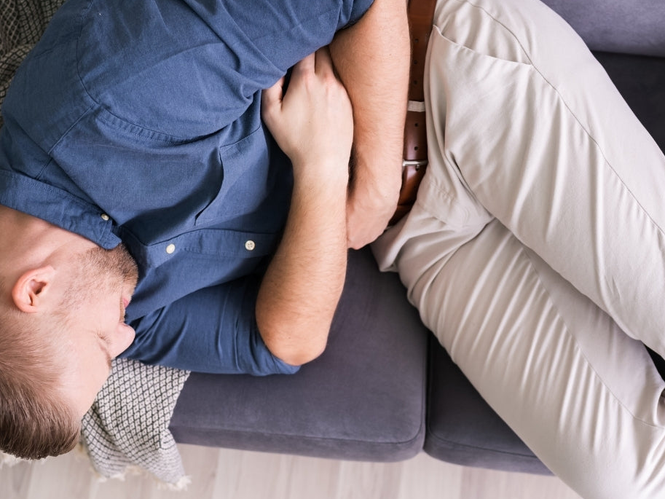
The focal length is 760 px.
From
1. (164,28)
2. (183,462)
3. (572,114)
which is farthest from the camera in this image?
(183,462)

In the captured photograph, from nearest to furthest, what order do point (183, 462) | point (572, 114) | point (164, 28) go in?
point (164, 28) → point (572, 114) → point (183, 462)

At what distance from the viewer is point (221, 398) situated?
1257 mm

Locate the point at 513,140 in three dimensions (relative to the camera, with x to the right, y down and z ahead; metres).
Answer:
(0.27, -0.16, 1.14)

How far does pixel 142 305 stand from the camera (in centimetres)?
118

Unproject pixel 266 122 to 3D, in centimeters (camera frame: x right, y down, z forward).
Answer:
(-10, -19, 116)

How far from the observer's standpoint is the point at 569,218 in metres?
1.14

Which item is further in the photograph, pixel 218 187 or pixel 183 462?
pixel 183 462

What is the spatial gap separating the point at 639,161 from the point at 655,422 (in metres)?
0.39

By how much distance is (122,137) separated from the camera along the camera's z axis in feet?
3.18

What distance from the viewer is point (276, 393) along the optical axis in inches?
49.5

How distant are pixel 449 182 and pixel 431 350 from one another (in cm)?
32

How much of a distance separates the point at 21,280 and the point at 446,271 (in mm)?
667

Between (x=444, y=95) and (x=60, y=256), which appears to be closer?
(x=60, y=256)

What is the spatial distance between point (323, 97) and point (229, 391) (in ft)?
1.65

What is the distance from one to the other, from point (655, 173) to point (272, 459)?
98 cm

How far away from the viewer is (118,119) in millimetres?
950

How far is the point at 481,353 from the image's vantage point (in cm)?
124

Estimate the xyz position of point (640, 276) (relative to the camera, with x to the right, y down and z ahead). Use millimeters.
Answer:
(451, 39, 1120)

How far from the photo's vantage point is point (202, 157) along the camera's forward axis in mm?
1049

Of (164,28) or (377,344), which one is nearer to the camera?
(164,28)

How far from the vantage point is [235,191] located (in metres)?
1.14

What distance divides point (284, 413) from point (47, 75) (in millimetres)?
633
